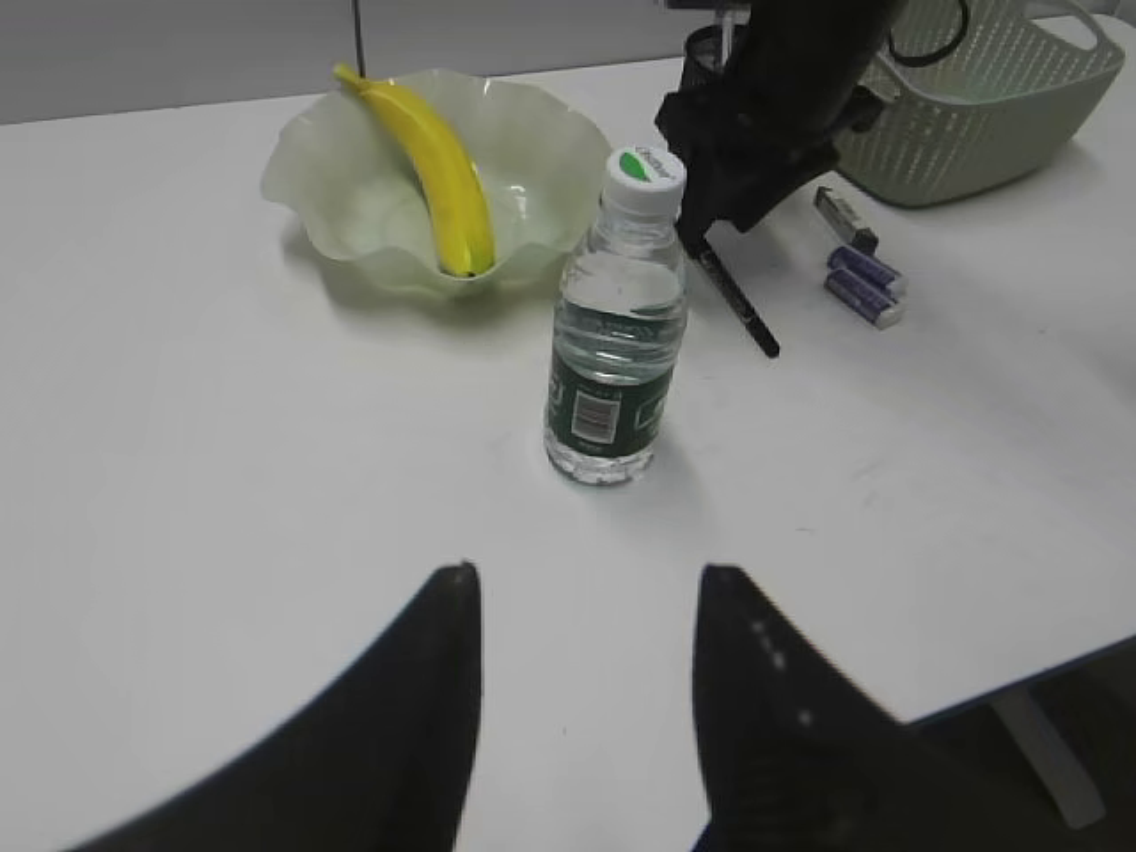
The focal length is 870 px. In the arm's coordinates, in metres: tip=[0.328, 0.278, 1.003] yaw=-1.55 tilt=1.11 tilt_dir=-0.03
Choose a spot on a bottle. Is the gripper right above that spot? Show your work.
Bottle: pixel (622, 309)
Where the gripper would land: below the picture
Gap right in the picture ≈ 0.030 m
Gap up in the picture ≈ 0.212 m
Picture right, in the arm's axes = (cos(yaw), sin(yaw)) = (cos(-1.55), sin(-1.55)) = (0.021, -1.000)
Picture up, in the arm's axes = (-sin(yaw), cos(yaw)) = (1.000, 0.021)
Move = gap right · picture right + gap up · picture up = 0.030 · (0.021, -1.000) + 0.212 · (1.000, 0.021) = (0.213, -0.026) m
Goal = tip + move = (0.328, 0.278) + (0.213, -0.026) = (0.541, 0.252) m
Distance to move = √(0.213² + (-0.026)²) = 0.215 m
Lined up (within 0.02 m)? 0.215 ≥ 0.02, so no
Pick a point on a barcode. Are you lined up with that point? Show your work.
Barcode: pixel (593, 416)
Where the gripper would land: below the picture
Gap right in the picture ≈ 0.027 m
Gap up in the picture ≈ 0.206 m
Picture right, in the arm's axes = (cos(yaw), sin(yaw)) = (cos(-1.55), sin(-1.55)) = (0.021, -1.000)
Picture up, in the arm's axes = (-sin(yaw), cos(yaw)) = (1.000, 0.021)
Move = gap right · picture right + gap up · picture up = 0.027 · (0.021, -1.000) + 0.206 · (1.000, 0.021) = (0.207, -0.023) m
Goal = tip + move = (0.328, 0.278) + (0.207, -0.023) = (0.535, 0.255) m
Distance to move = √(0.207² + (-0.023)²) = 0.208 m
Lined up (within 0.02 m)? 0.208 ≥ 0.02, so no
